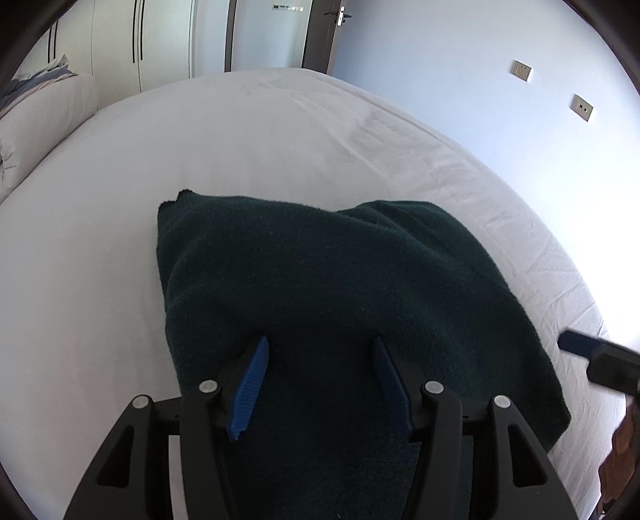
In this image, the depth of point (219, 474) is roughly 40 mm.
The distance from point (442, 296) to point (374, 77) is 1873 mm.
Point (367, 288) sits 118 mm from the camera.
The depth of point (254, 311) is 110 mm.
